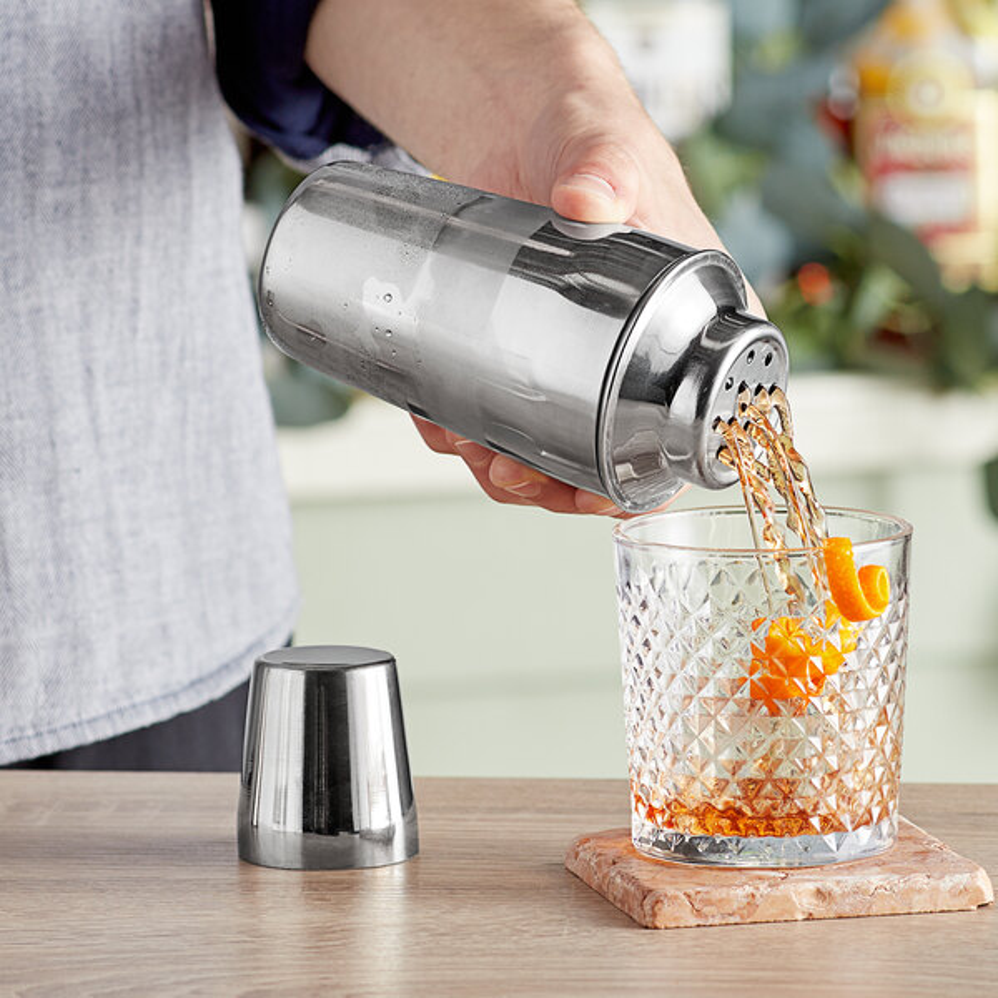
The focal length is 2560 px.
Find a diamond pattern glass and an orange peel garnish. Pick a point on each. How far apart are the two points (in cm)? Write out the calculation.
Diamond pattern glass: pixel (724, 722), depth ~ 77.4 cm
Orange peel garnish: pixel (854, 582), depth ~ 76.2 cm
Difference in the image plane ~ 5.7 cm
Depth difference = 77.4 - 76.2 = 1.2 cm
Total distance = sqrt(difference in the image plane**2 + depth difference**2) = sqrt(5.7**2 + 1.2**2) = 5.8 cm
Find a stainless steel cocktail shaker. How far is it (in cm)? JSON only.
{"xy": [519, 328], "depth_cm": 77.4}
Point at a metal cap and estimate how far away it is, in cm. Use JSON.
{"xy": [682, 380], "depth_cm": 75.5}
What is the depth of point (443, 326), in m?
0.795
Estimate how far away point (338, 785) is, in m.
0.809
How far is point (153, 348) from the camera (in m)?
1.056
